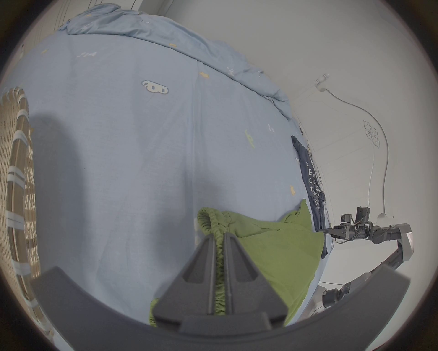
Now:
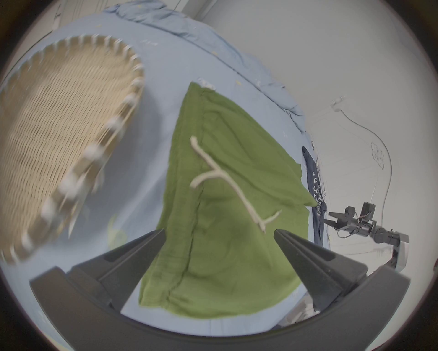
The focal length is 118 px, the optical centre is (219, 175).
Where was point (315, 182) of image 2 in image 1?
[310, 173]
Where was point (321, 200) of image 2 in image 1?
[319, 191]
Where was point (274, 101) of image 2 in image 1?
[253, 89]
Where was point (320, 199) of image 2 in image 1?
[317, 190]
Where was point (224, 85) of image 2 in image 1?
[182, 81]
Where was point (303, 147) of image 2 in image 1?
[292, 137]
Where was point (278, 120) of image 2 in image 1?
[261, 111]
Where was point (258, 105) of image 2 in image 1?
[233, 98]
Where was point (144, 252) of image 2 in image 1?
on the gripper
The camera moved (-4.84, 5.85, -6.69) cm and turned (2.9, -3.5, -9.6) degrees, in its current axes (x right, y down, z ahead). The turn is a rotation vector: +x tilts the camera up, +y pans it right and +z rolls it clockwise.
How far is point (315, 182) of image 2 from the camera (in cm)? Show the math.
Match in image 1: (310, 173)
Lens distortion: too large to triangulate
Depth by eye ≈ 57.6 cm
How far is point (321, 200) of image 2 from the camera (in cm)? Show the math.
Match in image 1: (319, 191)
Lens distortion: too large to triangulate
Depth by eye ≈ 57.8 cm
